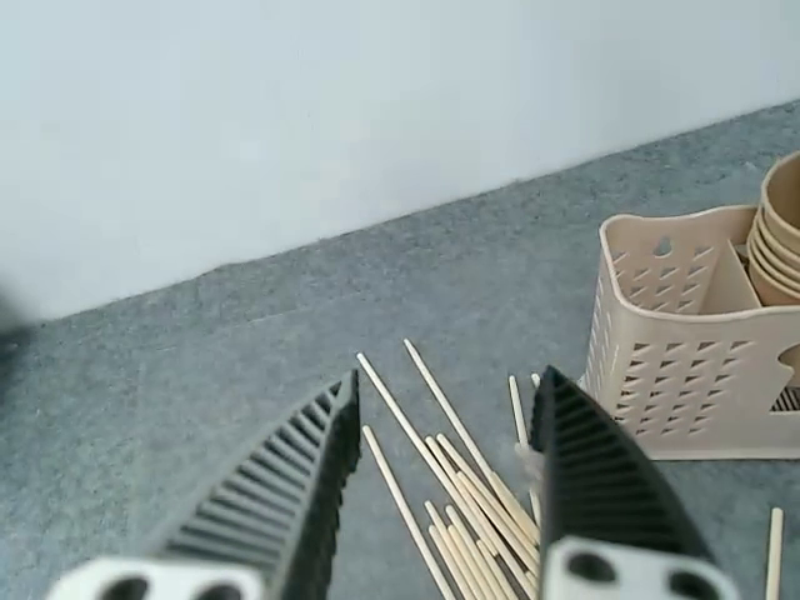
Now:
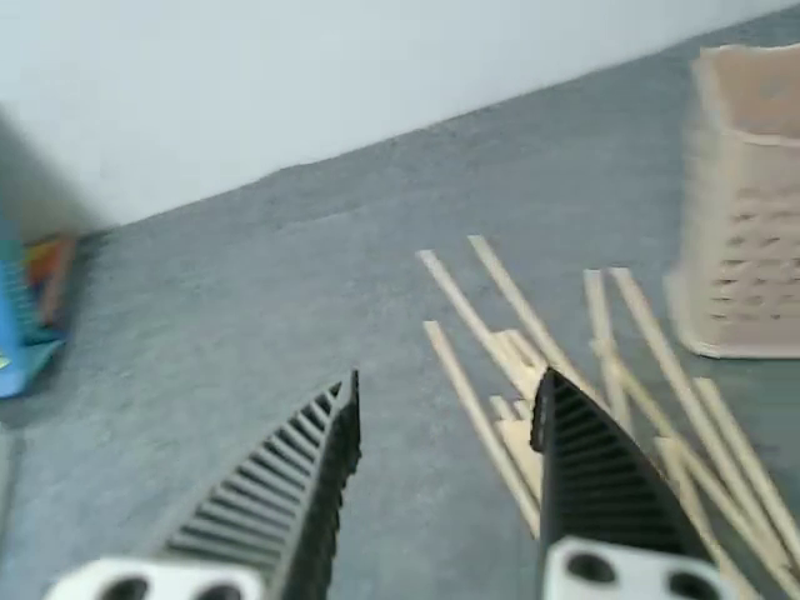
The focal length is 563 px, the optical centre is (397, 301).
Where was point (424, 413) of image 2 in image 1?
[360, 521]
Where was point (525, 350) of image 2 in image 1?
[452, 455]
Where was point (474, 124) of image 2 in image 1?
[399, 230]
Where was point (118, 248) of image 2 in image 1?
[44, 346]
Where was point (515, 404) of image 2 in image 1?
[446, 509]
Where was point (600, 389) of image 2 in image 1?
[519, 492]
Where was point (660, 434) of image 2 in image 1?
hidden
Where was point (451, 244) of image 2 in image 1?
[381, 348]
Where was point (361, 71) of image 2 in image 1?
[295, 183]
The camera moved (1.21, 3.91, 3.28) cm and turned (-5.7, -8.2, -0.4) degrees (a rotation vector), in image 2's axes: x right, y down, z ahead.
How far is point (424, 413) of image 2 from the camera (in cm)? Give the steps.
Same point in image 1: (360, 521)
Lens distortion: small
With the camera's turn undone = (360, 521) rotated by (5.7, 8.2, 0.4) degrees = (439, 459)
Shift in y = 459 − 413 = 46 px
Pixels from centre = 459 − 301 = 158 px
Depth = (focal length × move down − pixels from centre × move ahead) ÷ shift = (563 × 3.91 − 158 × 3.28) ÷ 46 = (2201.33 − 518.24) ÷ 46 = 1683.09 ÷ 46 = 36.6 cm
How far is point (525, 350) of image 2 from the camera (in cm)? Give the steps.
Same point in image 1: (452, 455)
Lens distortion: small
With the camera's turn undone = (452, 455) rotated by (5.7, 8.2, 0.4) degrees = (532, 400)
Shift in y = 400 − 350 = 50 px
Pixels from centre = 400 − 301 = 99 px
Depth = (focal length × move down − pixels from centre × move ahead) ÷ shift = (563 × 3.91 − 99 × 3.28) ÷ 50 = (2201.33 − 324.72) ÷ 50 = 1876.61 ÷ 50 = 37.5 cm
